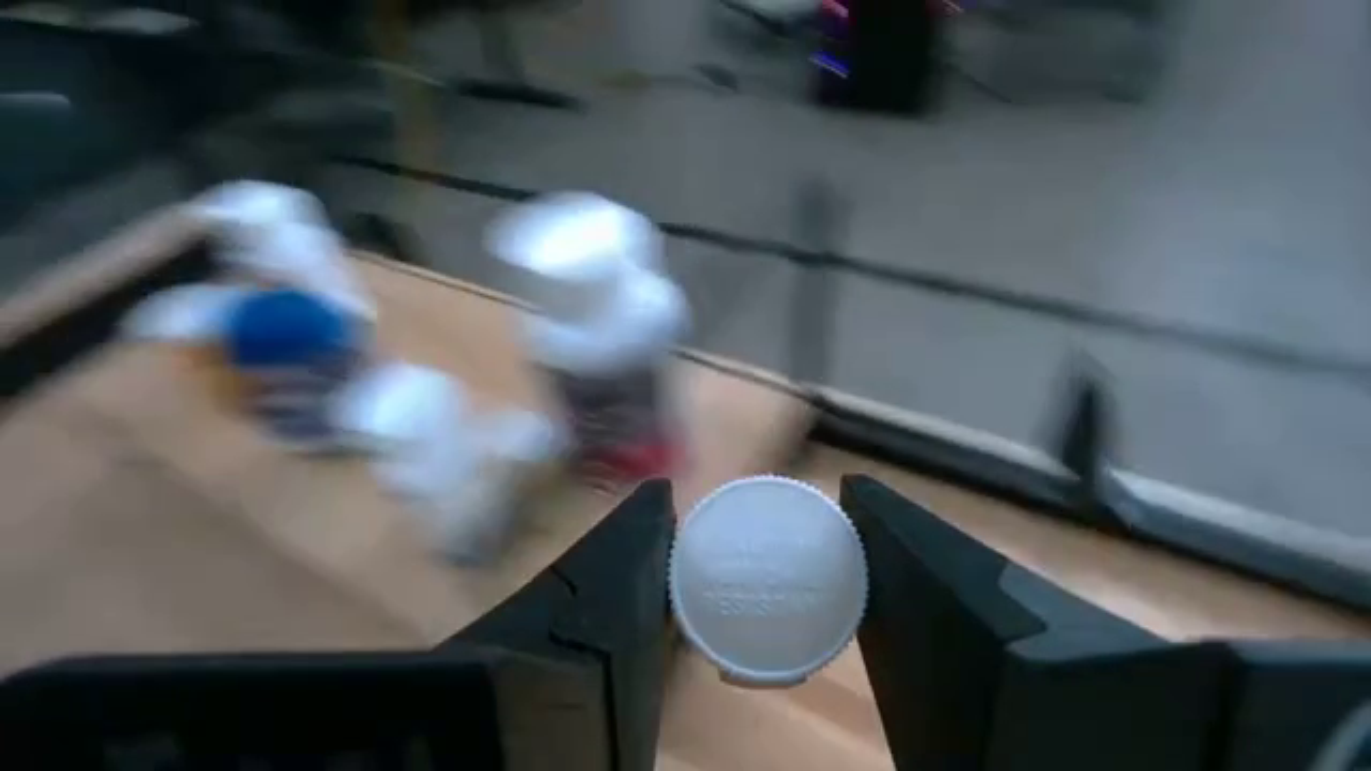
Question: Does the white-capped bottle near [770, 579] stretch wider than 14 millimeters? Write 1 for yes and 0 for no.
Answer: 1

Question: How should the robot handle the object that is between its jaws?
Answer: Keep a steady, gentle grip and hold it upright.

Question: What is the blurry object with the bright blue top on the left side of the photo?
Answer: A container with a blue lid

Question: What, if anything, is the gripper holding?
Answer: The gripper is holding a bottle by its round white cap, which has ridged edges.

